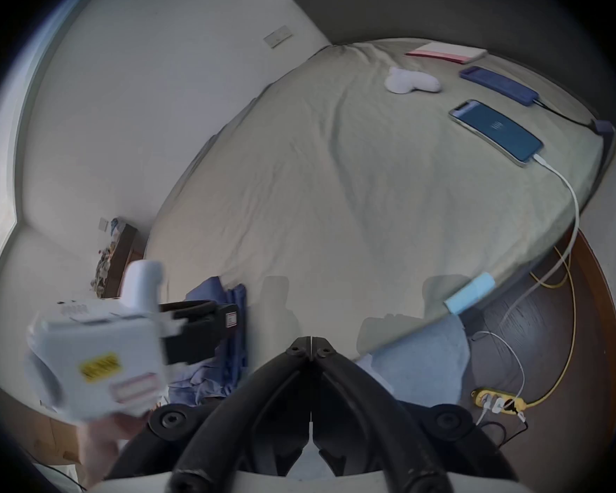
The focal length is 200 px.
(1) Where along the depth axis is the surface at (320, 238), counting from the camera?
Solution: In this image, the depth of the surface at (320, 238) is roughly 270 millimeters.
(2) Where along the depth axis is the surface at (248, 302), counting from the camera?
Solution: In this image, the depth of the surface at (248, 302) is roughly 300 millimeters.
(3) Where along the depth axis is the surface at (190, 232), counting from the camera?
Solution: In this image, the depth of the surface at (190, 232) is roughly 605 millimeters.
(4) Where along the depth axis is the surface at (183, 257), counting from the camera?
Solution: In this image, the depth of the surface at (183, 257) is roughly 559 millimeters.
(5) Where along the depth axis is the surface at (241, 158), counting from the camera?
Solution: In this image, the depth of the surface at (241, 158) is roughly 598 millimeters.
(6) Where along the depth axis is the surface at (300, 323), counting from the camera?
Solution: In this image, the depth of the surface at (300, 323) is roughly 231 millimeters.
